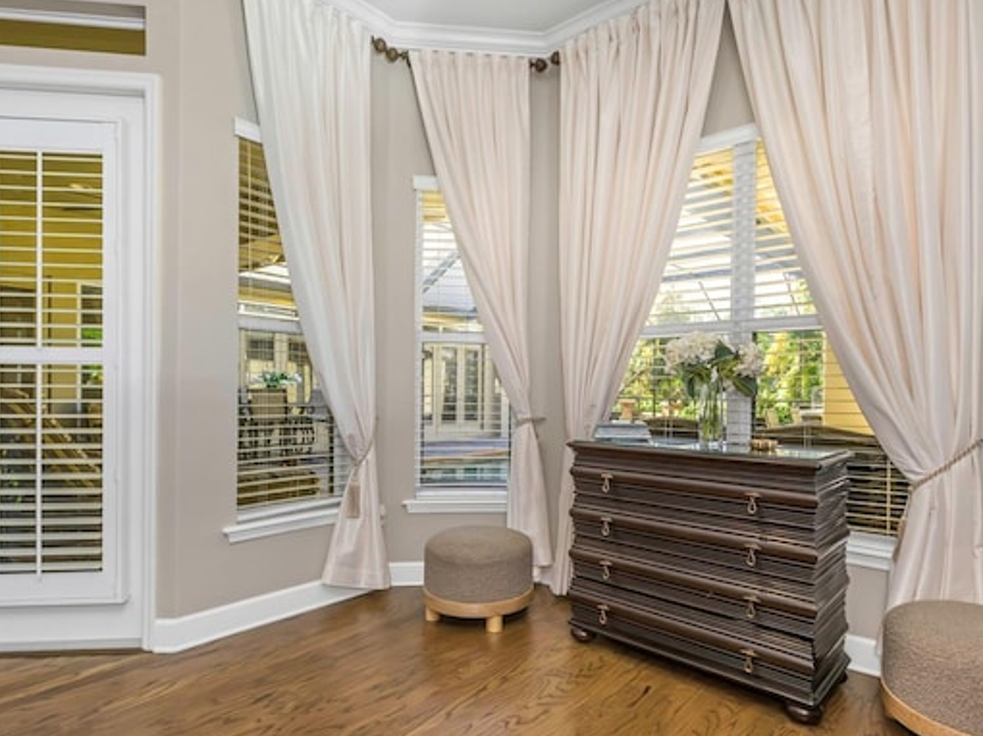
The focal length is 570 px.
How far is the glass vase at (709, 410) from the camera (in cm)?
255.3
